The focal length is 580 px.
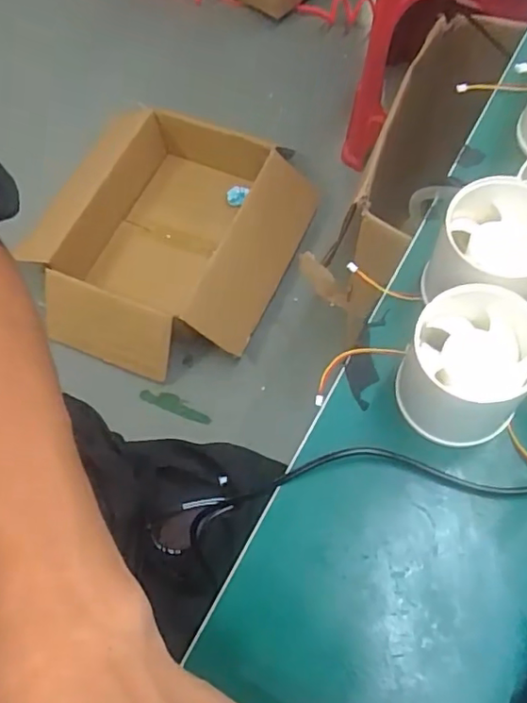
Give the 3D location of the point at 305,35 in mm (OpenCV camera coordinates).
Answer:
(107, -766, 1483)

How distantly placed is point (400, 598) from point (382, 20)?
3.520 ft

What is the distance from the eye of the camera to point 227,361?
1.069 metres

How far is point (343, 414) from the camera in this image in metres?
0.272

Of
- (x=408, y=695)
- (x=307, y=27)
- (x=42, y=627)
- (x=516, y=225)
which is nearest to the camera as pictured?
(x=42, y=627)

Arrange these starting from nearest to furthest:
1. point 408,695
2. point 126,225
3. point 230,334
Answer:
point 408,695 < point 230,334 < point 126,225

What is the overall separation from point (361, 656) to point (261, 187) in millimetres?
1045

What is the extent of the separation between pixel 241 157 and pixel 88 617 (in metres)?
1.134

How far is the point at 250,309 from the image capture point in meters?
1.076

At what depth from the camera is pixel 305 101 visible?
1500 mm

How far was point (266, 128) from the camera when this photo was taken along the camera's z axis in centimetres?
155.3

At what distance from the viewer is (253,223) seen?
1.152 metres

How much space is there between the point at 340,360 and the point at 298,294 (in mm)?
858

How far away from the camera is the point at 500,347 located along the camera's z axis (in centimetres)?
23.5

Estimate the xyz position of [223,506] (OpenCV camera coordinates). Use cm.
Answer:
(-2.9, 11.6, 42.5)

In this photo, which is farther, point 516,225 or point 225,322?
point 225,322

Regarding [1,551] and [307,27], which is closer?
[1,551]

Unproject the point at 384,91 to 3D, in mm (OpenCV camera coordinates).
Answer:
(229, -486, 1124)

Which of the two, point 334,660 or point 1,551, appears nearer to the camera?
point 1,551

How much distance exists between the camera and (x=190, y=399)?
107.0 cm

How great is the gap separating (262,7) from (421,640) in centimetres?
157.9

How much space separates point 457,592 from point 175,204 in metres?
1.136

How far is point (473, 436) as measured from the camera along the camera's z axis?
0.255 meters
